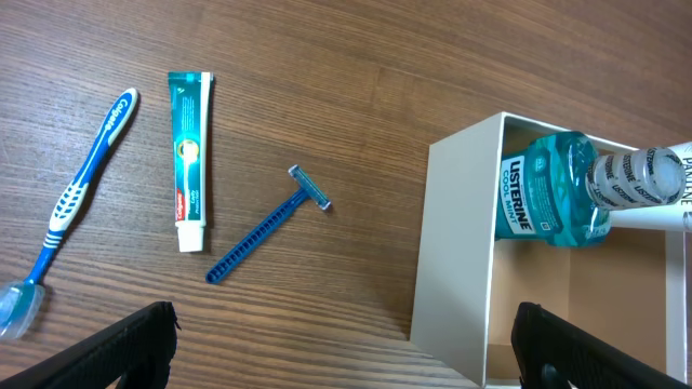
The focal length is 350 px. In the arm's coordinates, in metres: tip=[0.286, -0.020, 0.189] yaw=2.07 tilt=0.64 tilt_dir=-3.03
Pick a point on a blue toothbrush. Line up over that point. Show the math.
Blue toothbrush: pixel (23, 293)
Spot straight below the gripper: (277, 267)
Gap right in the picture ≈ -0.167 m
Gap up in the picture ≈ -0.015 m
Picture right, in the arm's axes = (cos(yaw), sin(yaw)) = (cos(2.07), sin(2.07)) = (-0.479, 0.878)
Picture up, in the arm's axes = (-sin(yaw), cos(yaw)) = (-0.878, -0.479)
Move = gap right × picture right + gap up × picture up = -0.167 × (-0.479, 0.878) + (-0.015) × (-0.878, -0.479) = (0.093, -0.139) m
New position = tip + move = (0.286, -0.020) + (0.093, -0.139) = (0.379, -0.159) m
Distance to move = √(0.093² + (-0.139)²) = 0.167 m
Lined up before the move (within 0.02 m)? 0.167 ≥ 0.02, so no
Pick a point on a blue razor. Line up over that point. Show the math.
Blue razor: pixel (308, 190)
Spot straight below the gripper: (277, 267)
Gap right in the picture ≈ 0.022 m
Gap up in the picture ≈ 0.062 m
Picture right, in the arm's axes = (cos(yaw), sin(yaw)) = (cos(2.07), sin(2.07)) = (-0.479, 0.878)
Picture up, in the arm's axes = (-sin(yaw), cos(yaw)) = (-0.878, -0.479)
Move = gap right × picture right + gap up × picture up = 0.022 × (-0.479, 0.878) + 0.062 × (-0.878, -0.479) = (-0.065, -0.010) m
New position = tip + move = (0.286, -0.020) + (-0.065, -0.010) = (0.221, -0.030) m
Distance to move = √((-0.065)² + (-0.010)²) = 0.066 m
Lined up before the move (within 0.02 m)? 0.066 ≥ 0.02, so no
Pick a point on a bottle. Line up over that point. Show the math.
Bottle: pixel (566, 184)
Spot straight below the gripper: (277, 267)
Gap right in the picture ≈ 0.164 m
Gap up in the picture ≈ 0.057 m
Picture right, in the arm's axes = (cos(yaw), sin(yaw)) = (cos(2.07), sin(2.07)) = (-0.479, 0.878)
Picture up, in the arm's axes = (-sin(yaw), cos(yaw)) = (-0.878, -0.479)
Move = gap right × picture right + gap up × picture up = 0.164 × (-0.479, 0.878) + 0.057 × (-0.878, -0.479) = (-0.129, 0.117) m
New position = tip + move = (0.286, -0.020) + (-0.129, 0.117) = (0.157, 0.097) m
Distance to move = √((-0.129)² + 0.117²) = 0.174 m
Lined up before the move (within 0.02 m)? 0.174 ≥ 0.02, so no
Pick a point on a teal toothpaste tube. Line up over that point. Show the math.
Teal toothpaste tube: pixel (188, 82)
Spot straight below the gripper: (277, 267)
Gap right in the picture ≈ -0.076 m
Gap up in the picture ≈ 0.145 m
Picture right, in the arm's axes = (cos(yaw), sin(yaw)) = (cos(2.07), sin(2.07)) = (-0.479, 0.878)
Picture up, in the arm's axes = (-sin(yaw), cos(yaw)) = (-0.878, -0.479)
Move = gap right × picture right + gap up × picture up = -0.076 × (-0.479, 0.878) + 0.145 × (-0.878, -0.479) = (-0.091, -0.136) m
New position = tip + move = (0.286, -0.020) + (-0.091, -0.136) = (0.195, -0.156) m
Distance to move = √((-0.091)² + (-0.136)²) = 0.164 m
Lined up before the move (within 0.02 m)? 0.164 ≥ 0.02, so no
